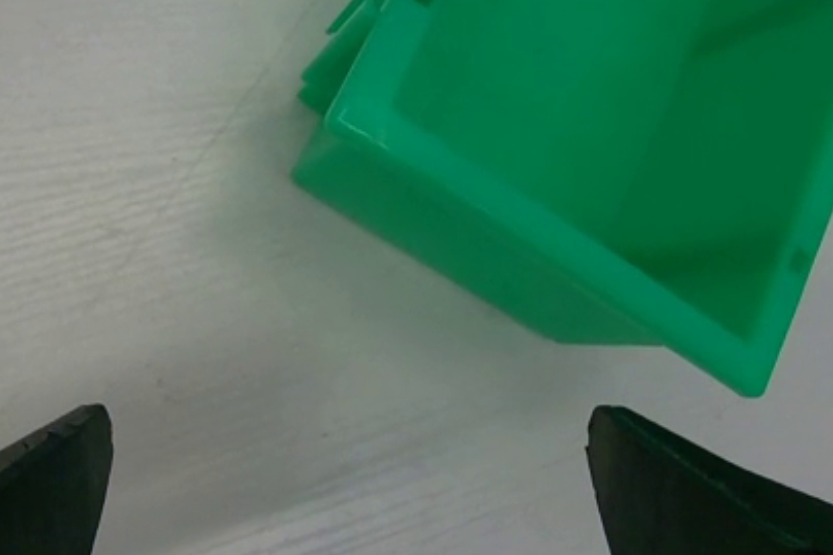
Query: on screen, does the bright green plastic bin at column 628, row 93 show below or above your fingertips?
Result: Above.
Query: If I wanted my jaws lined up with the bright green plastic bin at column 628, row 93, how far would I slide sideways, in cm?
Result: Right by 8.7 centimetres.
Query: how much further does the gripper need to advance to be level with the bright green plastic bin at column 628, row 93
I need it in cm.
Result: 14.0 centimetres.
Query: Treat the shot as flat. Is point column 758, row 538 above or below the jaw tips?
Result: Below.
